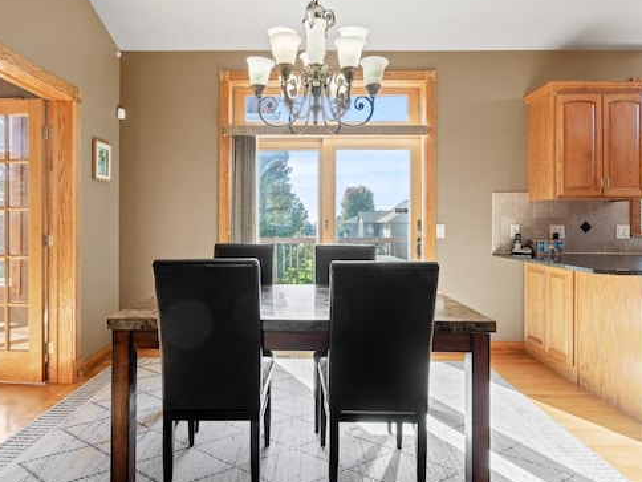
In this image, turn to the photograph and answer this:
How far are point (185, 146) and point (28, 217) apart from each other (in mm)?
1427

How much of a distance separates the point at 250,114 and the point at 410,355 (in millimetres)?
3044

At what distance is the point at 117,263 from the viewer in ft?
13.3

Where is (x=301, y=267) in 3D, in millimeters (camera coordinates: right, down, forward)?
(-184, 245, 4268)

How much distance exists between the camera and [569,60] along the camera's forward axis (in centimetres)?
414

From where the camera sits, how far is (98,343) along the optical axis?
3.70 metres

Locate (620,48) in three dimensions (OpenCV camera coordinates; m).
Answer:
(2.62, -1.69, 4.12)

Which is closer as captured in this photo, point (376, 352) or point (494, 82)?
point (376, 352)

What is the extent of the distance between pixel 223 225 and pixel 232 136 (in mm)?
798

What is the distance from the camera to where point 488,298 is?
4.20 m

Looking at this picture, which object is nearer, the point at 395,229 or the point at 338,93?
the point at 338,93

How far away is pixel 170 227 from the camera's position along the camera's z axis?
13.5 ft

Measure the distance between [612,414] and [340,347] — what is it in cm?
210

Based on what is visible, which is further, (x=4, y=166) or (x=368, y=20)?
(x=368, y=20)

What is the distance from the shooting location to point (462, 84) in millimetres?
4126

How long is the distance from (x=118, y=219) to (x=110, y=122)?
857 mm

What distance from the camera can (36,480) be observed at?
2.01 m

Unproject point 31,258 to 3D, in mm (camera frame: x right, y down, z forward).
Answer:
(-2075, 123, 3192)

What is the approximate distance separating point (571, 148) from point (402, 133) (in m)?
1.33

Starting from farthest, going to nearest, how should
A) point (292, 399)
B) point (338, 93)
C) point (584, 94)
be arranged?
point (584, 94) > point (292, 399) > point (338, 93)

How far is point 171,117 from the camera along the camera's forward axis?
13.4 ft

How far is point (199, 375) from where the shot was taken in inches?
71.1

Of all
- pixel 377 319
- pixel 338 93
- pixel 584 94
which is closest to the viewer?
pixel 377 319
